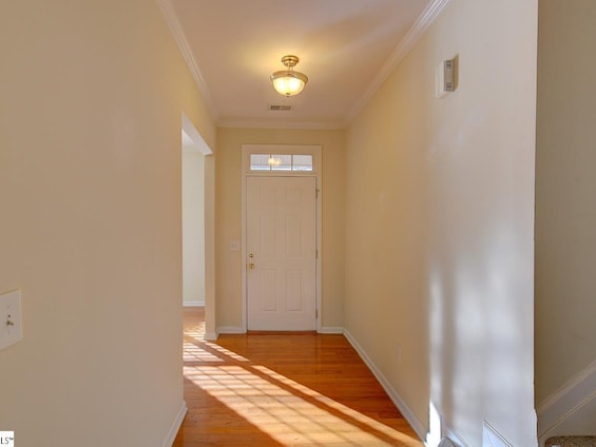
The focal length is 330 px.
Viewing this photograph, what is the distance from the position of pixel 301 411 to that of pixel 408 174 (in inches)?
76.6

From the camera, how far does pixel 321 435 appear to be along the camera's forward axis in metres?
2.22

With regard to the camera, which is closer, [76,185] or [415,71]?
[76,185]

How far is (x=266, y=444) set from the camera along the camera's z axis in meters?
2.14

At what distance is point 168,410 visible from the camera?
2.07m

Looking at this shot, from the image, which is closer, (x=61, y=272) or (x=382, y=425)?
(x=61, y=272)

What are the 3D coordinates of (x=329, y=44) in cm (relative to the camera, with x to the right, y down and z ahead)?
(23, -130, 239)

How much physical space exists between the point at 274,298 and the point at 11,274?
12.2 feet

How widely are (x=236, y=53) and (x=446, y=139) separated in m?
1.71

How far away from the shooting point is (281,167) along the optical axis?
4.37 m

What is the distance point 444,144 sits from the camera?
6.08 ft

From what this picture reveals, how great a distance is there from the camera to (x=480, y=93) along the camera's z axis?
1.53 meters

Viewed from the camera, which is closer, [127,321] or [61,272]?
[61,272]

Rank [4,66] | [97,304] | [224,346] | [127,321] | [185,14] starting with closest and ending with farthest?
1. [4,66]
2. [97,304]
3. [127,321]
4. [185,14]
5. [224,346]

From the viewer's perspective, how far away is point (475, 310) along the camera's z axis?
1.57 meters

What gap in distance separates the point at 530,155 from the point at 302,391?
2.45 meters

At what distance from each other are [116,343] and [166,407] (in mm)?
928

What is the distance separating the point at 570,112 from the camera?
50.9 inches

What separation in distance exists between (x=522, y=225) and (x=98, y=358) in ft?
5.50

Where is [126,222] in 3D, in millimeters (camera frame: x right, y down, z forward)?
(-749, -2, 1446)

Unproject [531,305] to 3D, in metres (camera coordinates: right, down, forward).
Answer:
(0.88, 0.31, 1.23)

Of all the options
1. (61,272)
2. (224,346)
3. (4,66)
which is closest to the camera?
(4,66)

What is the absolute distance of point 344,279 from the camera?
4.39 m
